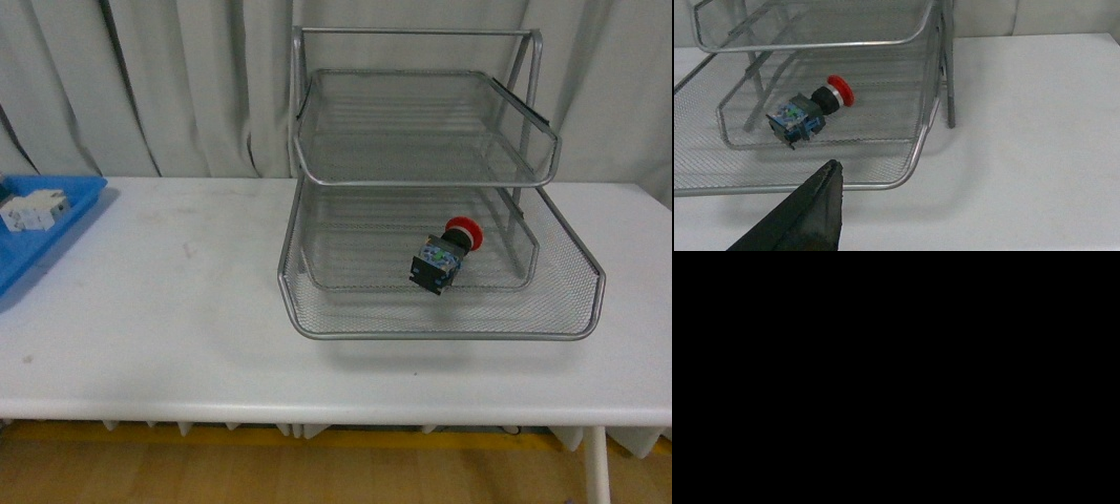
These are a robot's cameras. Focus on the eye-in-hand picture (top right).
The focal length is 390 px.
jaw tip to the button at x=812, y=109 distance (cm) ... 30.5
